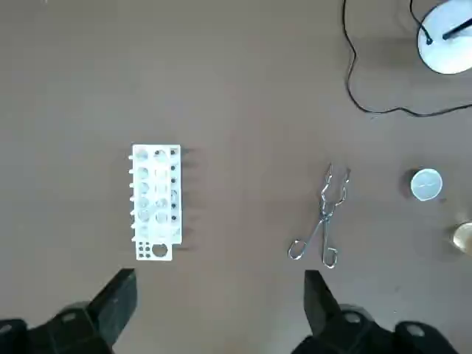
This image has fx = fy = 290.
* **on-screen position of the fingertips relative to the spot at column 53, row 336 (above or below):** above
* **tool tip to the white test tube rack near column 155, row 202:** 411 mm
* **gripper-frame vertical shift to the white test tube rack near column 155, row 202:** down: 38 mm
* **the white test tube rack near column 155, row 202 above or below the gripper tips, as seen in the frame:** above
